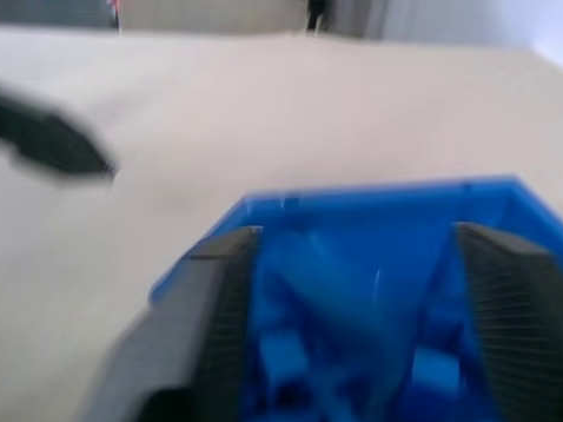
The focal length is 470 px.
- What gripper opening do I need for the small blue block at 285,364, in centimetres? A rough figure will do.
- 2 centimetres
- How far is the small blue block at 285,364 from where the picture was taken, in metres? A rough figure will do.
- 0.18 metres
